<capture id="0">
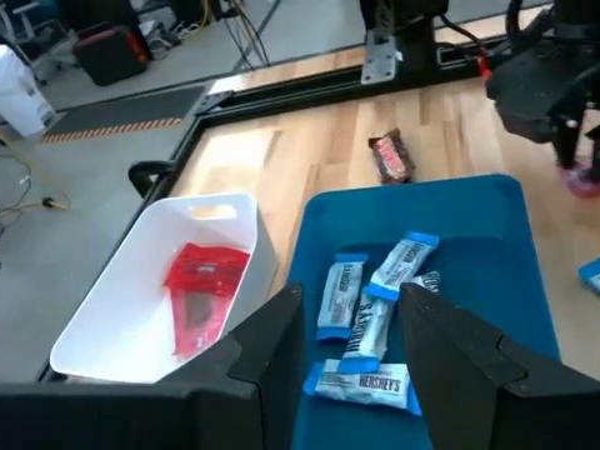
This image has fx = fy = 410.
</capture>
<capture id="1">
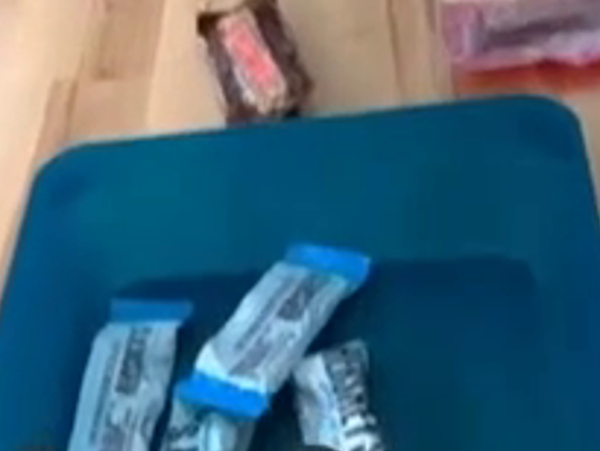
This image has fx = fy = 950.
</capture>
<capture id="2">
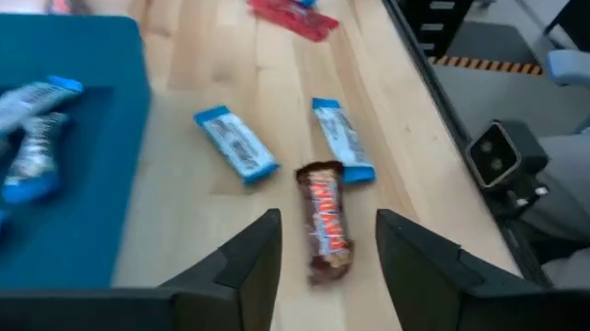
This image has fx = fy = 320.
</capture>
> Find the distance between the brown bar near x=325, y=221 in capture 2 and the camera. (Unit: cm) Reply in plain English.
The brown bar near x=325, y=221 in capture 2 lies at roughly 22 cm from the camera.
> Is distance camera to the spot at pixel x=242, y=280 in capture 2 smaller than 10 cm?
Yes
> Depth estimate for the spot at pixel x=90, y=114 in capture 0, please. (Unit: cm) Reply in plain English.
Looking through the camera, the spot at pixel x=90, y=114 in capture 0 is about 351 cm away.
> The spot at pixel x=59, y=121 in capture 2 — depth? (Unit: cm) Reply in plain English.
The spot at pixel x=59, y=121 in capture 2 sits 26 cm from the camera.
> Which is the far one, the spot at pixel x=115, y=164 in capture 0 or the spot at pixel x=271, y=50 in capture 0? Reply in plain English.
Of the spot at pixel x=115, y=164 in capture 0 and the spot at pixel x=271, y=50 in capture 0, the more remote from the camera is the spot at pixel x=271, y=50 in capture 0.
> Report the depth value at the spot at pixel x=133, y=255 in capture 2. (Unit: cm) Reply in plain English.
From the lens, the spot at pixel x=133, y=255 in capture 2 is about 22 cm away.
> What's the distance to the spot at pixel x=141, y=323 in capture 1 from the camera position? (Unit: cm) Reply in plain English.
The spot at pixel x=141, y=323 in capture 1 lies at roughly 36 cm from the camera.
